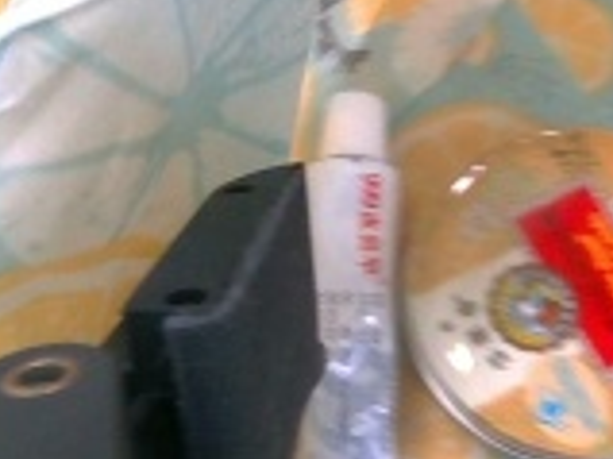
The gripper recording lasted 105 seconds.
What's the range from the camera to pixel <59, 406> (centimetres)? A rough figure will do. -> 8 cm.
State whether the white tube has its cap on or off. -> Cap on
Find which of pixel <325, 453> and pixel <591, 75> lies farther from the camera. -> Pixel <591, 75>, it's more distant.
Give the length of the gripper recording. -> 105 seconds
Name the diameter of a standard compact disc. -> 12 centimetres
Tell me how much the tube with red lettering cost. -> I can't tell what the tube cost from a photo.
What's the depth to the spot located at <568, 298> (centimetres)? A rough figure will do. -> I'd say 16 cm.
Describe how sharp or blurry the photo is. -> The photo is blurry, with soft edges and little fine detail.
